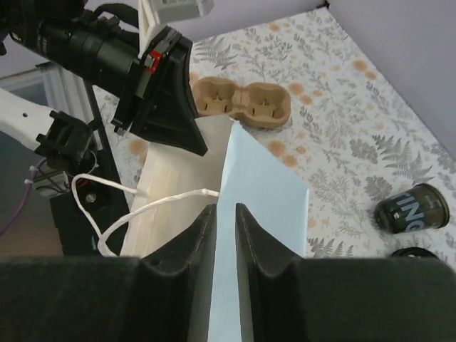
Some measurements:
* **the bag at column 236, row 167 separation from fingertips:** 11.4 centimetres
